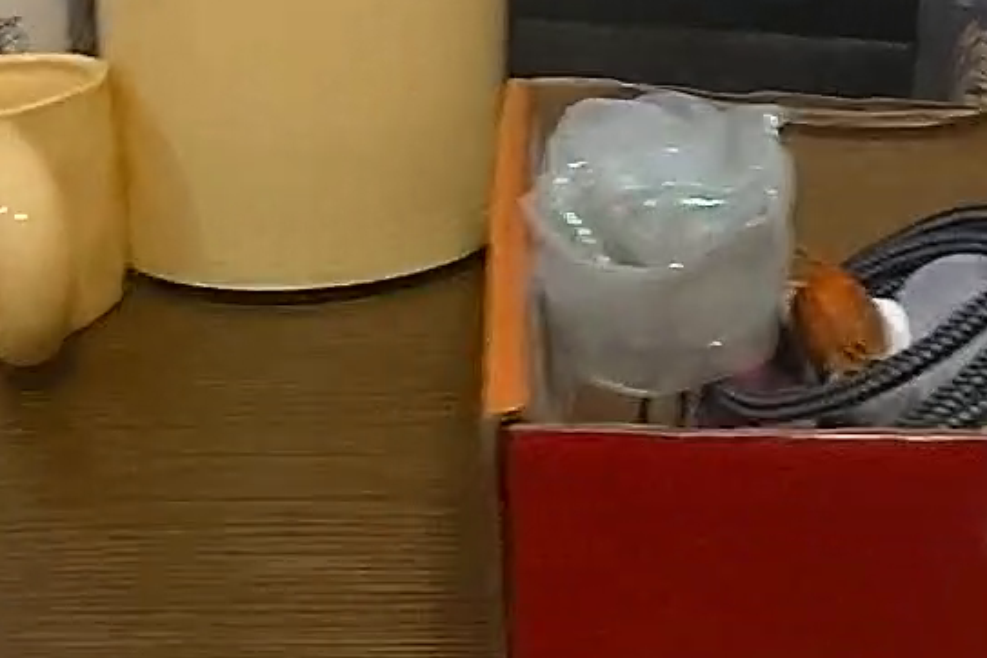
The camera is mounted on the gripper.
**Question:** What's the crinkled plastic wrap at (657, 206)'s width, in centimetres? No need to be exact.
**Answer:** Around 5 centimetres

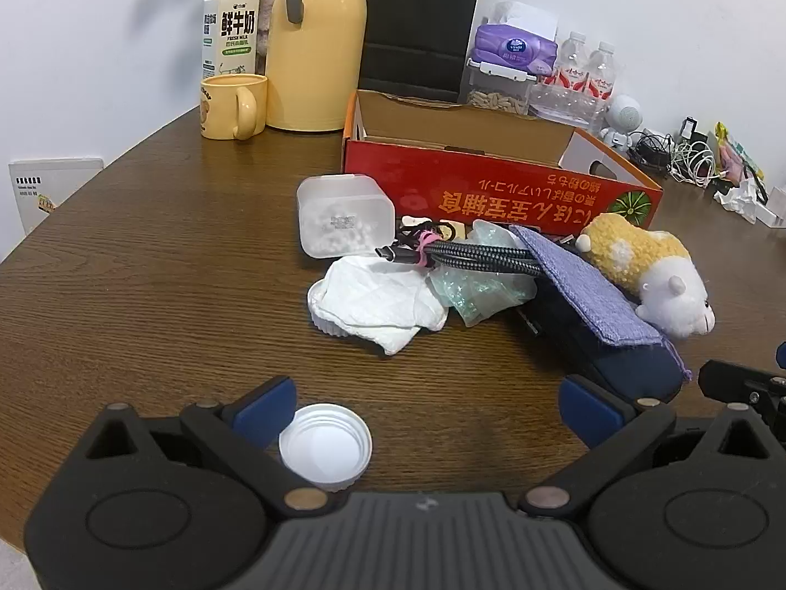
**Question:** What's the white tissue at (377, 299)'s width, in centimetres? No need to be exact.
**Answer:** Around 8 centimetres

